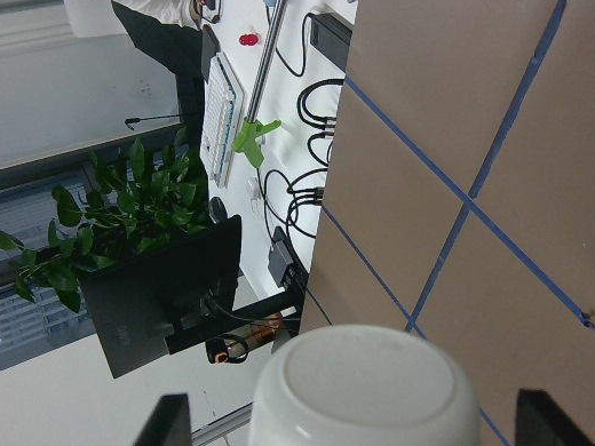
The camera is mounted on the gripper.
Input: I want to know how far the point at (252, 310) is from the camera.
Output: approx. 1.219 meters
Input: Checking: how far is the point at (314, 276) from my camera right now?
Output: approx. 0.983 meters
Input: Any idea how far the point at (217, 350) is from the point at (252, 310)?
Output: approx. 0.233 meters
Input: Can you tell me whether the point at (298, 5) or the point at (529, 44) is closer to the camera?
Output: the point at (529, 44)
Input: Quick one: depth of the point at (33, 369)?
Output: approx. 2.493 meters
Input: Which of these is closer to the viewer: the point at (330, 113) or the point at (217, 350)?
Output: the point at (330, 113)
